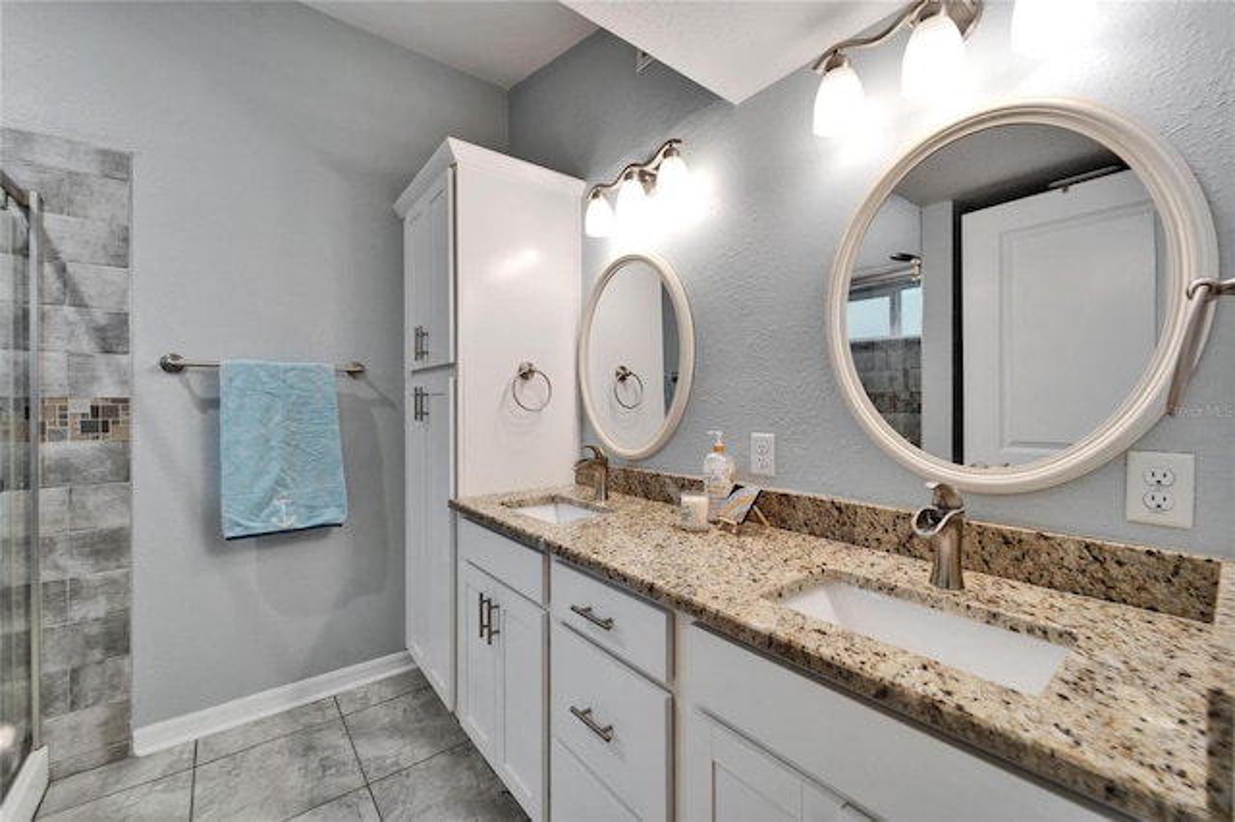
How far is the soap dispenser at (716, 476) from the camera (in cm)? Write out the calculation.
Edge pixels: (715, 431), (715, 519)
Real span: about 25.3 cm
Apparent span = 519 - 431 = 88 px
Focal length: about 520 px
Distance = focal length * real span / apparent span = 520 * 25.3 / 88 = 149.5 cm
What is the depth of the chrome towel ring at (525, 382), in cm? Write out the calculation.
Edge pixels: (529, 361), (529, 412)
Real span: about 19.6 cm
Apparent span = 412 - 361 = 51 px
Distance = focal length * real span / apparent span = 520 * 19.6 / 51 = 199.8 cm
